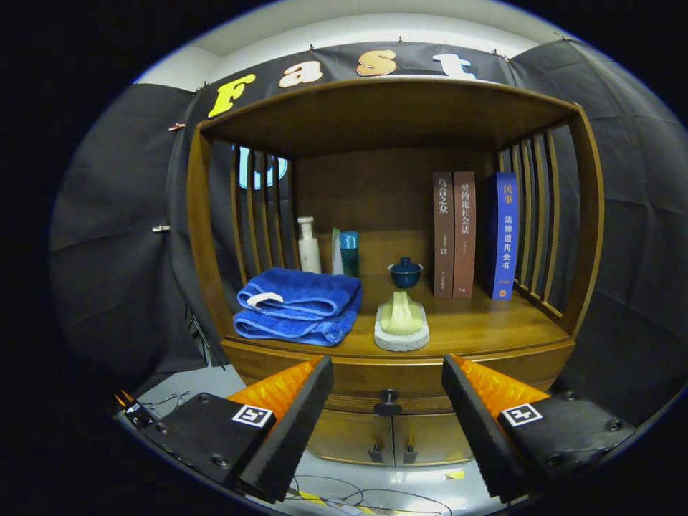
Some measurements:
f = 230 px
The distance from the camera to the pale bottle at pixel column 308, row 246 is 49 centimeters.
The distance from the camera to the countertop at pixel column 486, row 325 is 28 centimeters.
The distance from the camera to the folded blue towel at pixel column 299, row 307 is 33 centimeters.
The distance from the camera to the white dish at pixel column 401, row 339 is 26 centimeters.
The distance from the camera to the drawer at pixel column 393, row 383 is 25 centimeters.
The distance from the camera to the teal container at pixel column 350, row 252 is 47 centimeters.
